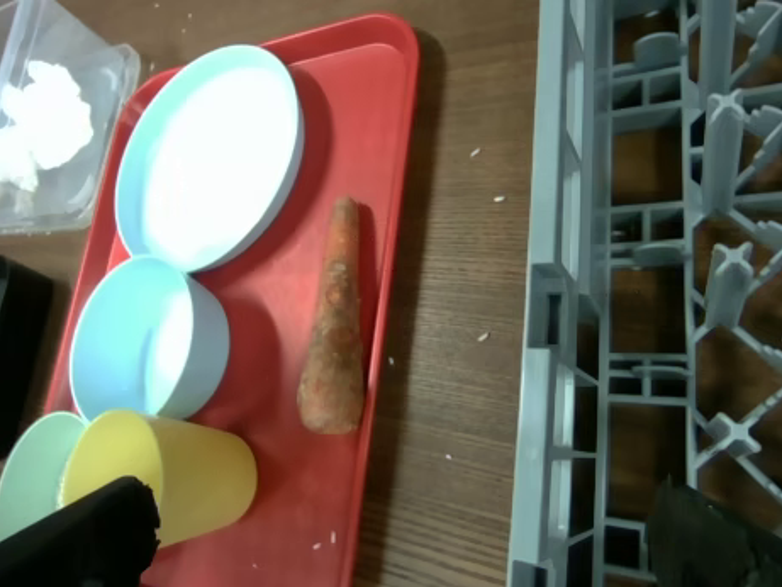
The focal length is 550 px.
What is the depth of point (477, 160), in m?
0.33
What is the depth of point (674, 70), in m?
0.26
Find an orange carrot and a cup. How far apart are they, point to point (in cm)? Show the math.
Orange carrot: pixel (329, 387), depth: about 29.1 cm
Cup: pixel (194, 464), depth: about 28.7 cm
Offset in the image plane: about 8.1 cm
Depth offset = 29.1 - 28.7 = 0.4 cm
Total distance = sqrt(offset in the image plane^2 + depth offset^2) = sqrt(8.1^2 + 0.4^2) = 8.1 cm
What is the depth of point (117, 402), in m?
0.38
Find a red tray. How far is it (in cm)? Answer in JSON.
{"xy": [251, 567], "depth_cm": 32.5}
